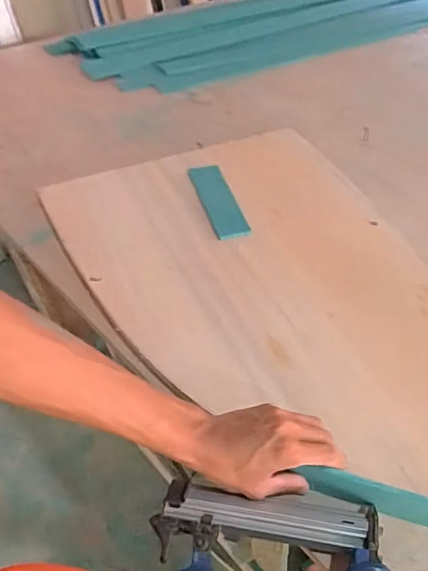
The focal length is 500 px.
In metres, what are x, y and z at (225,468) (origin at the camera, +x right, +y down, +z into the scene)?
(0.011, 0.165, 0.425)

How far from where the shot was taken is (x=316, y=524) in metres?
0.423

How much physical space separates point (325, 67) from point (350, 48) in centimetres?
19.2

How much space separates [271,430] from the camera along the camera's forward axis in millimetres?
425

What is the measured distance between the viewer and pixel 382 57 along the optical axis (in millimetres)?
1288

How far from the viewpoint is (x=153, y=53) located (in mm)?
1292

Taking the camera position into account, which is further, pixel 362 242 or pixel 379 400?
pixel 362 242

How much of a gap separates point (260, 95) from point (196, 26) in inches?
12.78

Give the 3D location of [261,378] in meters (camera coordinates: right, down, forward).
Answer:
(0.059, 0.113, 0.574)

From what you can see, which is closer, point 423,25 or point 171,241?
point 171,241

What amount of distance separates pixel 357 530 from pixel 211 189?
0.598 metres

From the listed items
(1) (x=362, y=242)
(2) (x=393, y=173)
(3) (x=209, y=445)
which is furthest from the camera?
(2) (x=393, y=173)

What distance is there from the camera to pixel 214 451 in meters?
0.429

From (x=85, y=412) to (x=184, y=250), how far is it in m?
0.400

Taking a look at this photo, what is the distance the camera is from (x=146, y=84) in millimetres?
1248

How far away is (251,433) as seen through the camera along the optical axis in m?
0.428

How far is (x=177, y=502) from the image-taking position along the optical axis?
443 millimetres

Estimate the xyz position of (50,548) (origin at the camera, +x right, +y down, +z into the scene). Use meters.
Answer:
(-0.411, 0.678, 1.246)

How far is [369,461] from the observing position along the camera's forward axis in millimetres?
472

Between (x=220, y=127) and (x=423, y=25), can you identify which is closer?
(x=220, y=127)

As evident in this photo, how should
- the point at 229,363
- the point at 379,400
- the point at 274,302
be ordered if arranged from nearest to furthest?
the point at 379,400
the point at 229,363
the point at 274,302

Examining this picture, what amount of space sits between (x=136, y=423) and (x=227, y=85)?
36.86 inches

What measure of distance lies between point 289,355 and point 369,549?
0.256m
